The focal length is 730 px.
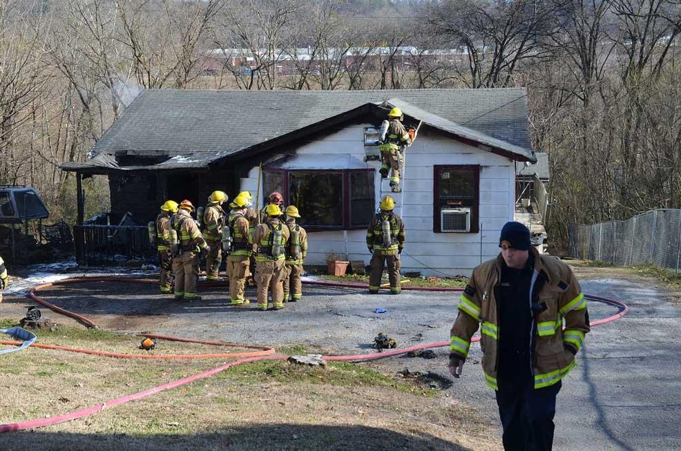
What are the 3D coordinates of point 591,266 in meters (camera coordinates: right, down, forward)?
(6.73, 1.11, 19.59)

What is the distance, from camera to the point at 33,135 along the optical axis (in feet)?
96.0

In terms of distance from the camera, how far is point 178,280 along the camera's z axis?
509 inches

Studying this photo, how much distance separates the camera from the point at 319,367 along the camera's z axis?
8242 mm

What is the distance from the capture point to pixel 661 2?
33.2 metres

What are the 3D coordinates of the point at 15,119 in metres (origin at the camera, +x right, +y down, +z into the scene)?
(-11.62, -3.78, 26.12)

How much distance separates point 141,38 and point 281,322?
24272 mm

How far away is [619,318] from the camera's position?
36.3 ft

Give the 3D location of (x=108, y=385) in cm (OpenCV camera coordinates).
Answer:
(-234, 161, 737)

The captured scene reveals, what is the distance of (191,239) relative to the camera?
41.1 ft

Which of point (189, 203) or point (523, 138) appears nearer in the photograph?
point (189, 203)

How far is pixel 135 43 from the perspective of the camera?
30.9 meters

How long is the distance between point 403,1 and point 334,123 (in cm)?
5365

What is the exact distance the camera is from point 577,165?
32219mm

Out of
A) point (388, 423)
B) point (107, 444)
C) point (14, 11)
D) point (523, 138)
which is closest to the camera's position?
point (107, 444)

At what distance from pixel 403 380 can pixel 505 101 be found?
481 inches

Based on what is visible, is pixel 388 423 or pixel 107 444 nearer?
pixel 107 444

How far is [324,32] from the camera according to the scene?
40469 mm

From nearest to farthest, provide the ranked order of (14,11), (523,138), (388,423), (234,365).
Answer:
1. (388,423)
2. (234,365)
3. (523,138)
4. (14,11)

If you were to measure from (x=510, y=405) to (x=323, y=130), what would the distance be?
11.6 m

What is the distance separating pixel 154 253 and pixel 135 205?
3154mm

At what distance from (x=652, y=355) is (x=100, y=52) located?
28.5 metres

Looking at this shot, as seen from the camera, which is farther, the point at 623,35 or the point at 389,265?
the point at 623,35
